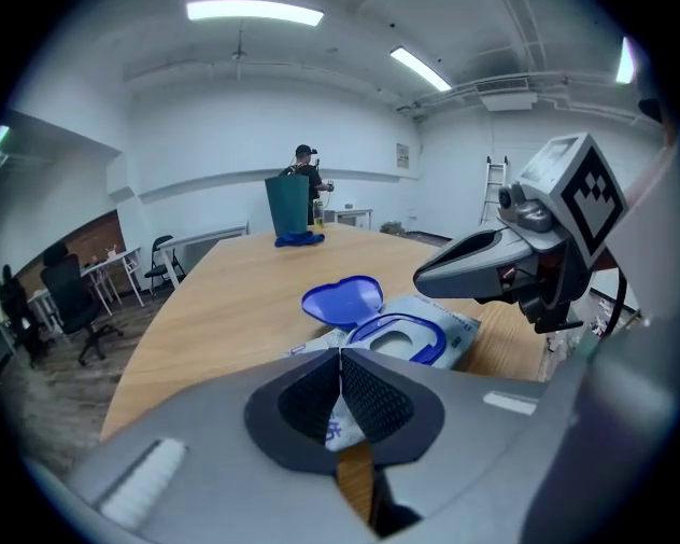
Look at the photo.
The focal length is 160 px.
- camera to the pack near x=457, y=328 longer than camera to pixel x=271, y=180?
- nope
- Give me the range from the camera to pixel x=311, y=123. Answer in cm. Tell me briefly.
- 206 cm, roughly.
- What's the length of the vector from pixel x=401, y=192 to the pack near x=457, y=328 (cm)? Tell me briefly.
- It's about 409 cm.
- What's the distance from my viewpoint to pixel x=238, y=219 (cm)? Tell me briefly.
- 220 cm or so.
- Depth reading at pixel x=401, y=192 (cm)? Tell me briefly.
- It's roughly 349 cm from the lens.
